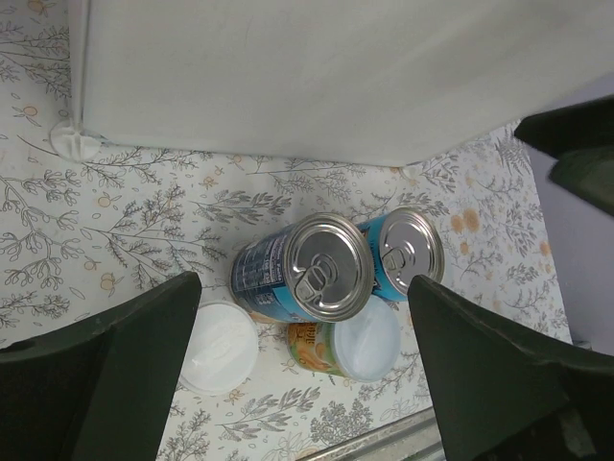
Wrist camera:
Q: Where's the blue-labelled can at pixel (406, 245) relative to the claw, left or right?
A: right
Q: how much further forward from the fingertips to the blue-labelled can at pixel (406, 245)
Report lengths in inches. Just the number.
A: 5.3
